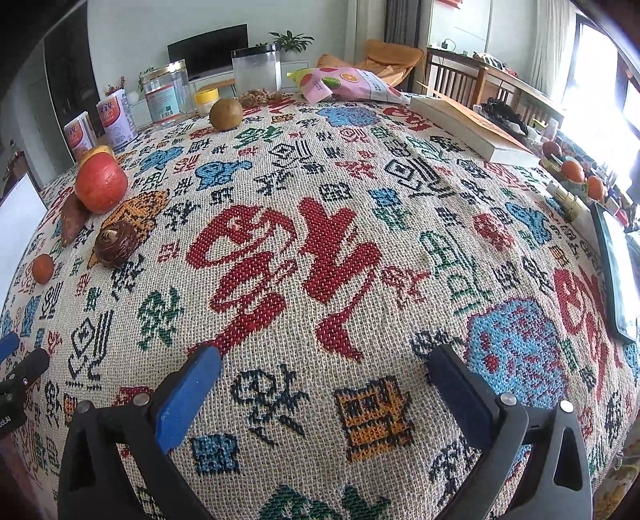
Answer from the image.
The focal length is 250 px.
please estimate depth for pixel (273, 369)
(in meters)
0.106
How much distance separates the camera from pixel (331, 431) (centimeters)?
9.0
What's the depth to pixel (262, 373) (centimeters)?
10.5
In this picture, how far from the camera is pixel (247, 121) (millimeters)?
296
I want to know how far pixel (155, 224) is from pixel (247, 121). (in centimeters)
22.6
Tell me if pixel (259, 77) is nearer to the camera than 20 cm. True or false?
false
